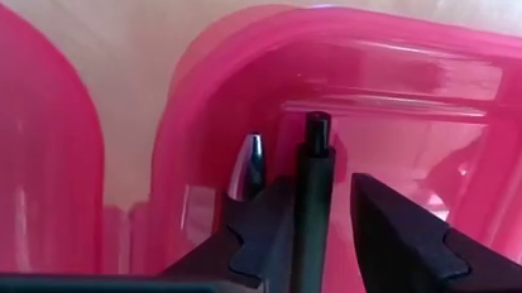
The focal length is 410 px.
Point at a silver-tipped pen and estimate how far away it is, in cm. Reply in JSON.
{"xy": [248, 161], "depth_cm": 10.2}
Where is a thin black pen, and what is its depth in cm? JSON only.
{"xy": [314, 144], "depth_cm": 10.2}
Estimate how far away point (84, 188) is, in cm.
10.0
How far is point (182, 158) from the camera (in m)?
0.10
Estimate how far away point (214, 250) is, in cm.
6.5
